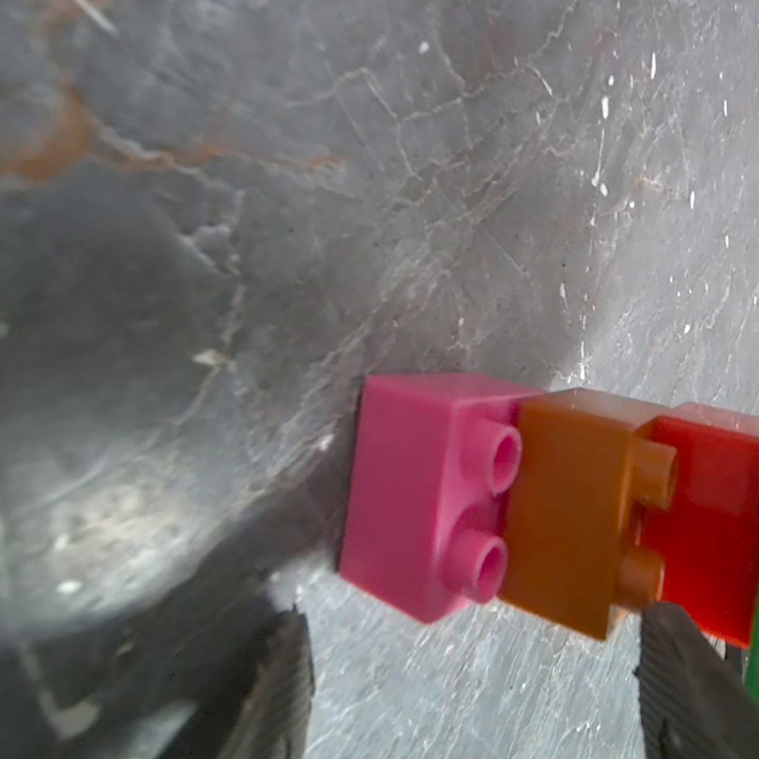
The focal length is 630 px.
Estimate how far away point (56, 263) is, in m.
0.065
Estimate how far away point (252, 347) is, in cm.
8.6
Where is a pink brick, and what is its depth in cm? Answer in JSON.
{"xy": [440, 449], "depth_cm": 9.2}
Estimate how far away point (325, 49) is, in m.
0.091
